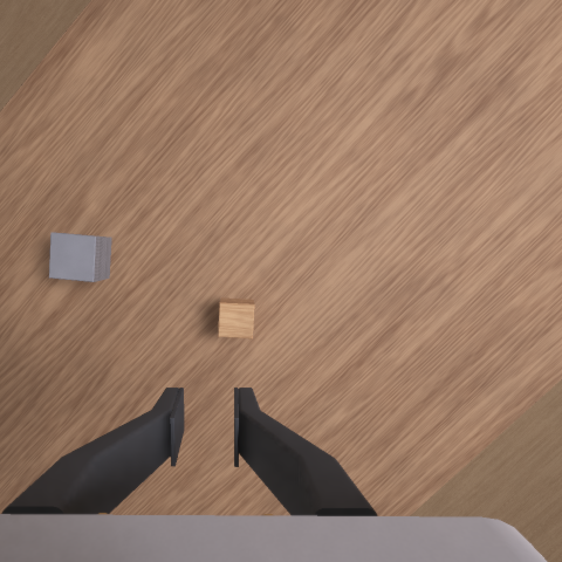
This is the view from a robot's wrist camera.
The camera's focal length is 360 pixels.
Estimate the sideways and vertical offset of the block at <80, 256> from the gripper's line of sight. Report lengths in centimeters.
Pointing the fingers straight at the block at <80, 256> calls for a shift of 13.4 cm left and 4.7 cm up.
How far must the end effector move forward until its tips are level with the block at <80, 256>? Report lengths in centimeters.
The approach-axis offset between the TCP and the block at <80, 256> is 20.0 cm.
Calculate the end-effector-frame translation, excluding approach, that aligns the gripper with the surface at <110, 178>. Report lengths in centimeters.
Lining the jaws up with the surface at <110, 178> requires a translation of 11.7 cm left and 12.5 cm up.
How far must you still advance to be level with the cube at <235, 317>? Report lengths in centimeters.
Ignoring sideways offset, the cube at <235, 317> is ahead of the fingertips along the gripper's axis by 20.3 cm.
